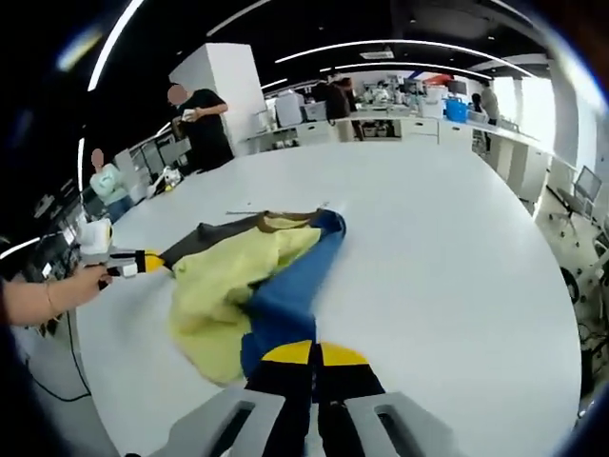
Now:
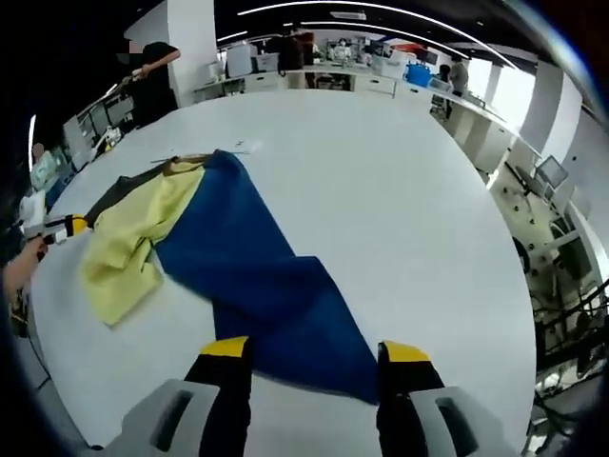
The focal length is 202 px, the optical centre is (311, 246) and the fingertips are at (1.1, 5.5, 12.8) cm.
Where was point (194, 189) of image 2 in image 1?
[309, 247]
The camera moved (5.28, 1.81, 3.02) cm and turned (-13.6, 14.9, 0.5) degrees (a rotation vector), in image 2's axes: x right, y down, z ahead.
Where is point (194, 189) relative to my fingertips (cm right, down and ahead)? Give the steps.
Match in image 1: (309, 247)
Lens distortion: too large to triangulate
Depth: about 21.8 cm
Right of the camera: about -14.8 cm
Down from the camera: about -7.2 cm
From the fingertips = (right, down, depth) - fingertips = (-14.8, -7.2, 21.8) - (1.1, 5.5, 12.8) = (-15.9, -12.7, 9.0) cm
Between the fingers? no
